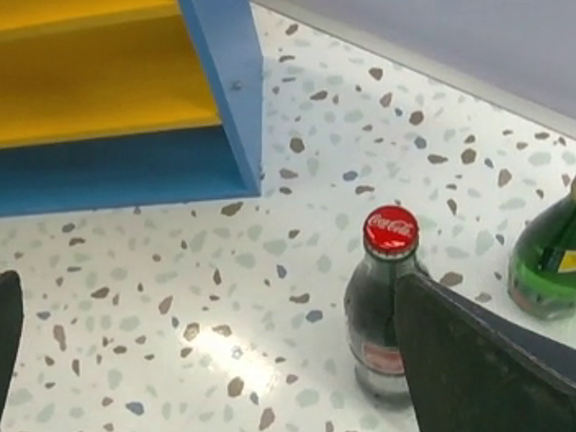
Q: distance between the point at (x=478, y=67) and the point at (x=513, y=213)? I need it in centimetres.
Looks like 17.4 cm.
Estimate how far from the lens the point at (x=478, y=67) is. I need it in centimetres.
71.5 cm or so.
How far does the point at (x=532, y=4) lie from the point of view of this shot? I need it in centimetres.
Close to 61.0 cm.
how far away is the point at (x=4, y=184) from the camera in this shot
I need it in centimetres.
74.1 cm, roughly.
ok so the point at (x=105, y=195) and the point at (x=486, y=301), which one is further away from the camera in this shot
The point at (x=105, y=195), by depth.
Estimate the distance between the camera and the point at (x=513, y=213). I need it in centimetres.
Maybe 64.0 cm.
